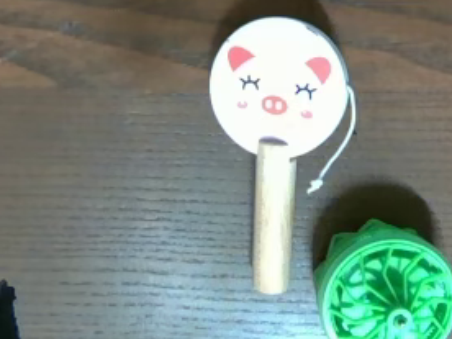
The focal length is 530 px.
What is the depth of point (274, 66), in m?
0.19
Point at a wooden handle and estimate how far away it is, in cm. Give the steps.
Pixel: (277, 166)
Opposite edges: (270, 294), (277, 141)
Span in pixels = √((277 - 270)² + (294 - 141)²) = 153 px
True span ≈ 5.9 cm
Distance = focal length × true span / span in pixels = 530 × 5.9 / 153 = 20.4 cm
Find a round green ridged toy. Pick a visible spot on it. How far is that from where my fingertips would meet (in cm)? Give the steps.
Where the fingertips would meet: at (258, 315), depth ≈ 9.5 cm
Round green ridged toy: at (385, 282), depth ≈ 19.1 cm
Forward = object depth - fingertip depth = 19.1 - 9.5 = 9.6 cm
Right of the fingertips ≈ 4.4 cm
Down from the fingertips ≈ 2.2 cm
Straight-line distance = √(forward² + right² + down²) = √(9.6² + 4.4² + 2.2²) = 10.8 cm
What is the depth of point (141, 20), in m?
0.20
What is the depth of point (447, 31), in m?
0.20
